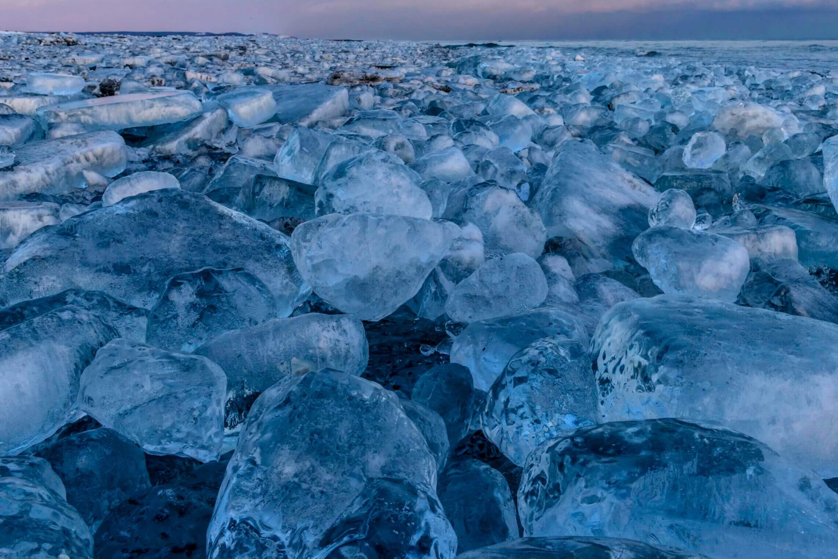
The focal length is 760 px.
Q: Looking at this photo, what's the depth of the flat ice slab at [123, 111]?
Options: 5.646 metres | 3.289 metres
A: 3.289 metres
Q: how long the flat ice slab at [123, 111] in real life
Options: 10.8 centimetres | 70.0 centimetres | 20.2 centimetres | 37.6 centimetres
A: 70.0 centimetres
